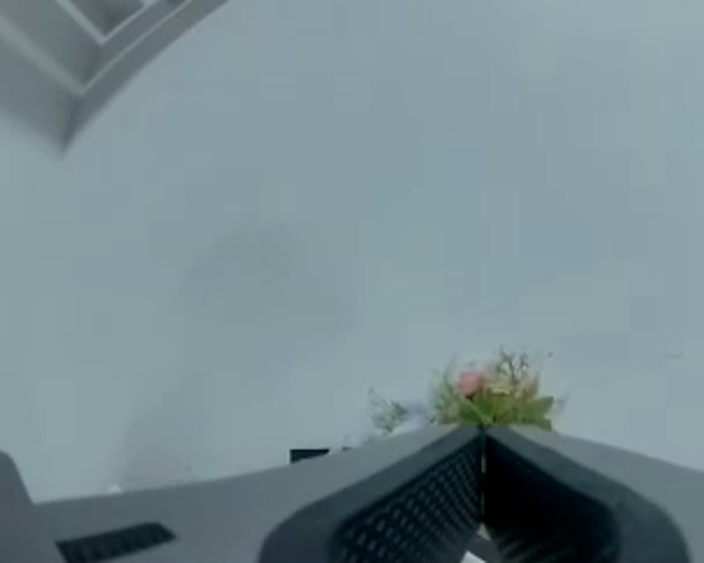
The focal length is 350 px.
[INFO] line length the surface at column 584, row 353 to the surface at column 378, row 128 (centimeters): 48.7
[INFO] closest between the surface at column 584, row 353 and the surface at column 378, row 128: surface at column 584, row 353
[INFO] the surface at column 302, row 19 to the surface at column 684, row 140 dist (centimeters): 79.4
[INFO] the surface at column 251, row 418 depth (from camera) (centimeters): 53.4
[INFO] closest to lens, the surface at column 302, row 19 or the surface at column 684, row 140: surface at column 684, row 140
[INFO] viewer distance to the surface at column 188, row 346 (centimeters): 57.2
